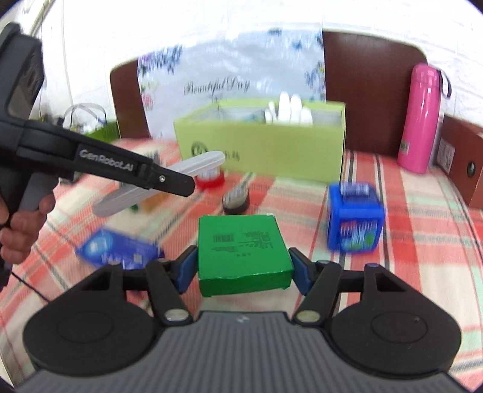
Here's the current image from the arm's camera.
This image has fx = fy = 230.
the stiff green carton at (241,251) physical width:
4.9 centimetres.
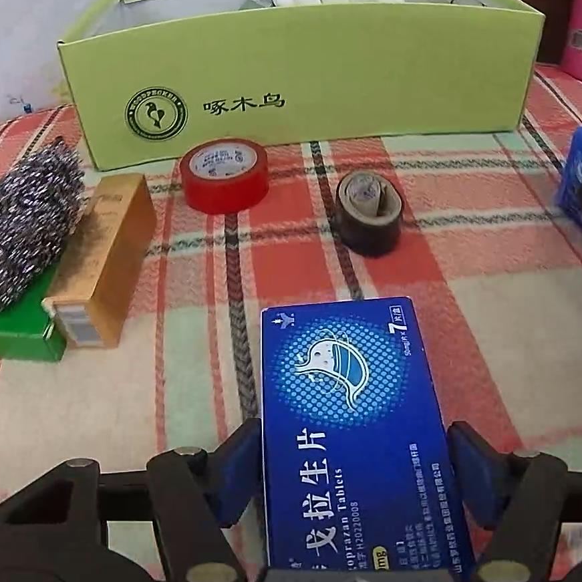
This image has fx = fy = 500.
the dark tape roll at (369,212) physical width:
3.3 centimetres.
